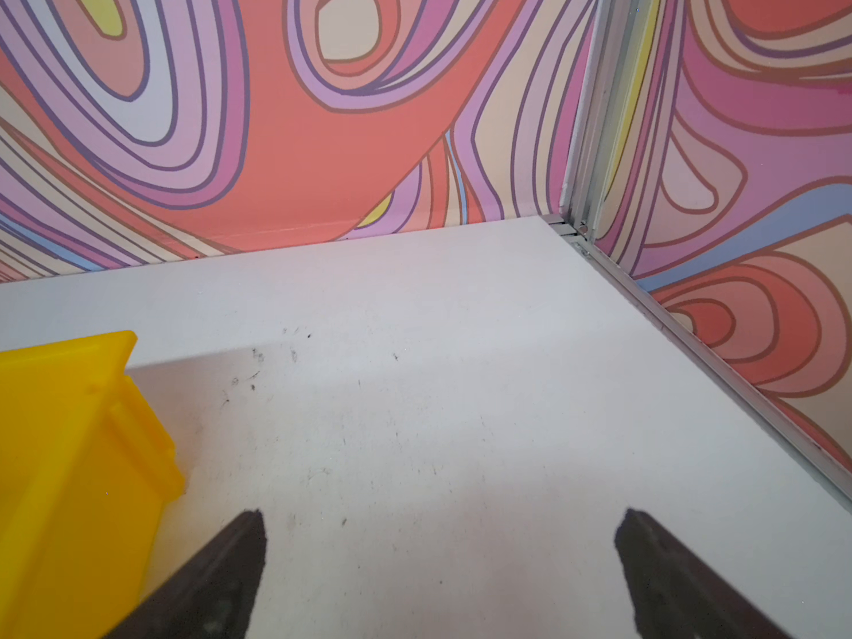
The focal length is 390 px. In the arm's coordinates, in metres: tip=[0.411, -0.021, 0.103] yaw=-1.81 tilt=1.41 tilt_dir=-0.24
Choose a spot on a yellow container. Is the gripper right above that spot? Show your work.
Yellow container: pixel (27, 447)
Spot straight below the gripper: below the image
Error right in the image ~ -0.198 m
Error up in the image ~ 0.069 m
Image right, in the arm's axes = (cos(yaw), sin(yaw)) = (cos(-1.81), sin(-1.81)) = (-0.237, -0.972)
Image up, in the arm's axes = (-sin(yaw), cos(yaw)) = (0.972, -0.237)
Move = error right * image right + error up * image up = -0.198 * (-0.237, -0.972) + 0.069 * (0.972, -0.237) = (0.114, 0.176) m
Goal = tip + move = (0.411, -0.021) + (0.114, 0.176) = (0.525, 0.155) m
Distance to move = sqrt(0.114**2 + 0.176**2) = 0.210 m
Lined up (within 0.02 m)? 0.210 >= 0.02, so no
